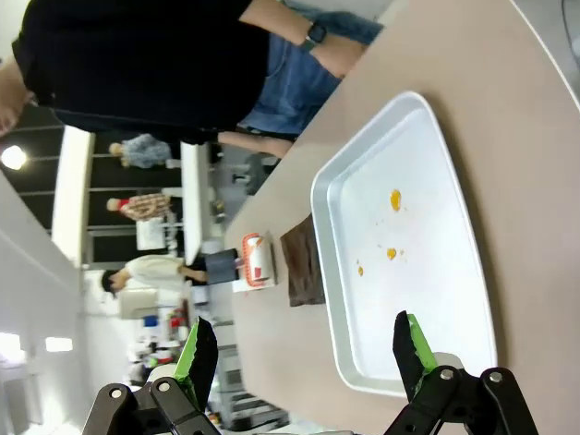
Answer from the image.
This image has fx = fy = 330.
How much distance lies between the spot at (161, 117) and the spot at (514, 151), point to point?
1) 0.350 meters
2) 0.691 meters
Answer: 2
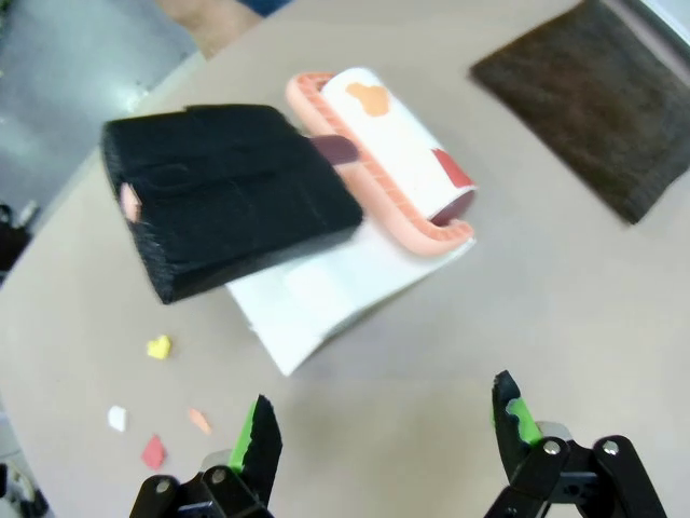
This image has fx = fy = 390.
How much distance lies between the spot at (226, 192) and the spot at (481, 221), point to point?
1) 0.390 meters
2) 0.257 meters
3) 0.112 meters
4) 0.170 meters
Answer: 4
